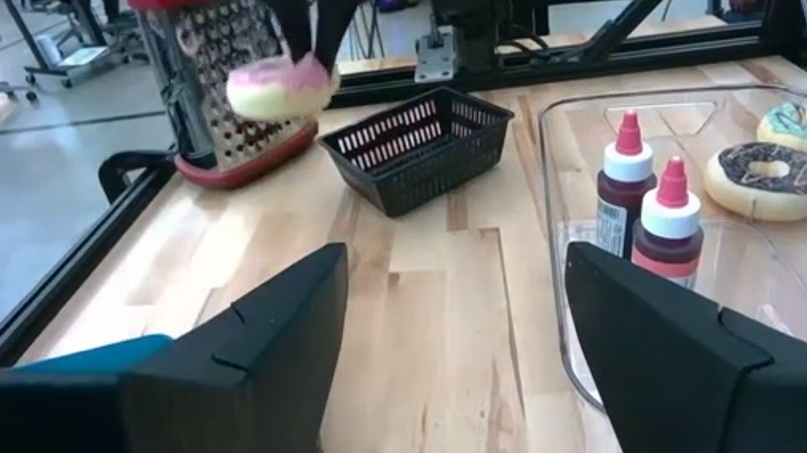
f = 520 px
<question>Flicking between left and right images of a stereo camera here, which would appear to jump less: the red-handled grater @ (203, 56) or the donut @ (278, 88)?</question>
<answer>the red-handled grater</answer>
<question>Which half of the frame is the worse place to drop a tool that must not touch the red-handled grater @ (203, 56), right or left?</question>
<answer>left</answer>
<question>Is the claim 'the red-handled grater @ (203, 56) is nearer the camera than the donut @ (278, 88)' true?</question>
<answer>no</answer>
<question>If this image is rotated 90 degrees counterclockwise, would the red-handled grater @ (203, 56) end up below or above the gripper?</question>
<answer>below</answer>
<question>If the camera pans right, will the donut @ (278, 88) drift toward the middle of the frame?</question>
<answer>no</answer>
